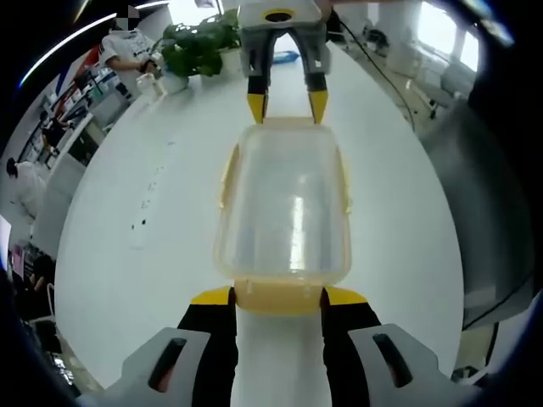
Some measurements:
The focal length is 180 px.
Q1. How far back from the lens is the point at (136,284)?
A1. approximately 215 millimetres

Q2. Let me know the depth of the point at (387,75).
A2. approximately 2091 millimetres

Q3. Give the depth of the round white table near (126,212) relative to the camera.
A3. approximately 288 millimetres

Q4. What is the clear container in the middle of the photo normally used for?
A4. Storing food or small items

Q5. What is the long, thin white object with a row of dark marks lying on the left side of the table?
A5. It looks like a white power strip.

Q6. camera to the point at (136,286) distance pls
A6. approximately 213 millimetres

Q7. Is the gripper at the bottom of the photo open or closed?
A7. Open, with its fingers apart

